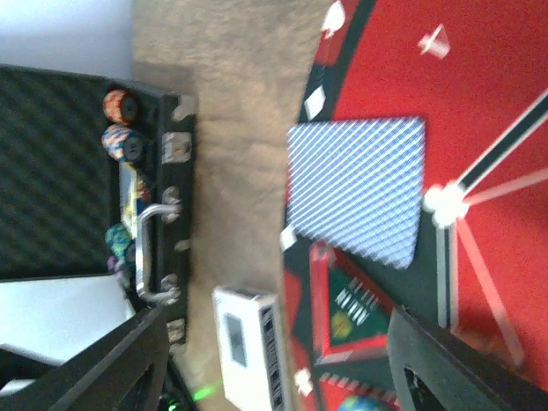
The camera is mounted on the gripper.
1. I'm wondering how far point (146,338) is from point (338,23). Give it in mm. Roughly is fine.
163 mm.
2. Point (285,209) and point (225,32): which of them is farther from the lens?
Point (225,32).
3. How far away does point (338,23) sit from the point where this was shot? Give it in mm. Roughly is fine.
169 mm.
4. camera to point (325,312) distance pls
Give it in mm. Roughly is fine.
194 mm.
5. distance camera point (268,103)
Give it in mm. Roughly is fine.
227 mm.
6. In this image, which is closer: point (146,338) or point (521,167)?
Point (146,338).
